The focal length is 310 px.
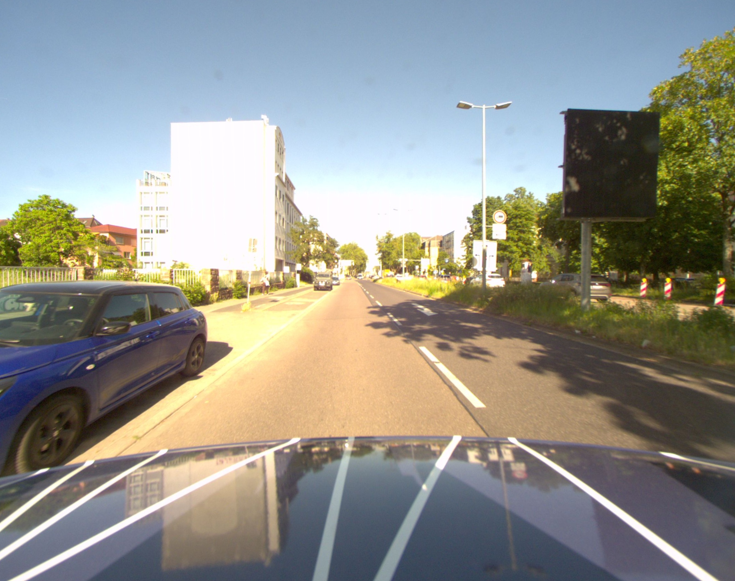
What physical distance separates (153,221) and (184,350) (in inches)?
2146

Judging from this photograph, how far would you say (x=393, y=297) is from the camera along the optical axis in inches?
847

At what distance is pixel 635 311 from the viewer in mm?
9157

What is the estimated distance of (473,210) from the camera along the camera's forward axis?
62.3 metres

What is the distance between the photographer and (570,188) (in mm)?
7985

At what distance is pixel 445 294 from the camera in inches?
701

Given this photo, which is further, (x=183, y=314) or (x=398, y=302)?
(x=398, y=302)

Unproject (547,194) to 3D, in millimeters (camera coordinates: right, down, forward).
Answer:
(18989, -10240, 34001)

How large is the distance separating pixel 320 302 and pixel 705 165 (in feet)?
76.1

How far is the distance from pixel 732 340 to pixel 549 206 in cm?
3408

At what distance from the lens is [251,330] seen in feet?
31.3

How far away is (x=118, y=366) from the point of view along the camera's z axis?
3.22 metres

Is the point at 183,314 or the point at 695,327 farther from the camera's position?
the point at 695,327

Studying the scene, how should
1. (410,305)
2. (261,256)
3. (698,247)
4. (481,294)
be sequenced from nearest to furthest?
1. (481,294)
2. (410,305)
3. (698,247)
4. (261,256)

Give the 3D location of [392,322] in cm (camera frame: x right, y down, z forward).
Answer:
(80, 107, 1072)

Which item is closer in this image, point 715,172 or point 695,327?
point 695,327

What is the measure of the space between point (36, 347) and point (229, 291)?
53.3 ft

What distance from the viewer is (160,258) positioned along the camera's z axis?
48.0 m

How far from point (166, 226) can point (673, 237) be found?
63419mm

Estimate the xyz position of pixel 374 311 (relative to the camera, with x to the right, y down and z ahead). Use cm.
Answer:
(25, 90, 1382)

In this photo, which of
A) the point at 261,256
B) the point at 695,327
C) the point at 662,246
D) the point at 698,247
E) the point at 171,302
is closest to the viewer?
the point at 171,302

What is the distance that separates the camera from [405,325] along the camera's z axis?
33.3 feet

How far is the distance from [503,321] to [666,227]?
919 inches
